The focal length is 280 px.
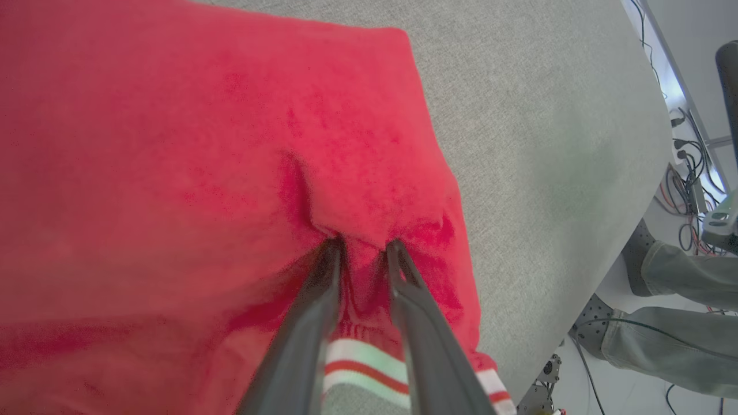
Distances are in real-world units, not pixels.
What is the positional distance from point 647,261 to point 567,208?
95.3cm

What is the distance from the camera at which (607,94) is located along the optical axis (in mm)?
280

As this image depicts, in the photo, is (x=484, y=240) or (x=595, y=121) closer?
(x=484, y=240)

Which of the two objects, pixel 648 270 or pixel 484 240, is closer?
pixel 484 240

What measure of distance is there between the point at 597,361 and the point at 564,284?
77.0 centimetres

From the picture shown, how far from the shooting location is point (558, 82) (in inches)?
9.63

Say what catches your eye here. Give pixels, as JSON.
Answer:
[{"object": "red jersey", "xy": [173, 173]}]

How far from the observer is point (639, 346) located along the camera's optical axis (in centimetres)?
63.4

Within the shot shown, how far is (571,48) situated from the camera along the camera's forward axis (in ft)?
0.864

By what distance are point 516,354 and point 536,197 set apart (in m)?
0.120

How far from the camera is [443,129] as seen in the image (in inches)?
7.18

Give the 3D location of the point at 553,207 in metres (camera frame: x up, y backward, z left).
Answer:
(-0.007, -0.226, -0.151)

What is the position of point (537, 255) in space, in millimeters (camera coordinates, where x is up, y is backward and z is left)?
(-44, -215, -132)

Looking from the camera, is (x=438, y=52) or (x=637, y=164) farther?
(x=637, y=164)

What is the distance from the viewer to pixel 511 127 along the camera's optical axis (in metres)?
0.210

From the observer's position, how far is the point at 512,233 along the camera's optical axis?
0.662ft

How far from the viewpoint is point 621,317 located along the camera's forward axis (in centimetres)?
65.1

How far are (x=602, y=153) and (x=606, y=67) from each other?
0.344 ft
